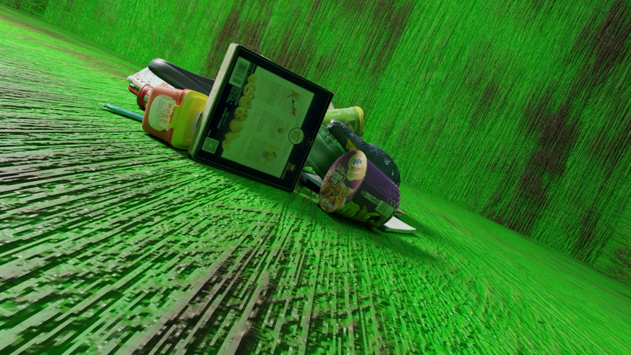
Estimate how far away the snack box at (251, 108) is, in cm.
71.4
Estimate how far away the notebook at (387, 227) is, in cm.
88.7
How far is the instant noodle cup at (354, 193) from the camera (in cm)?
74.1
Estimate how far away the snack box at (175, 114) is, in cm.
70.9
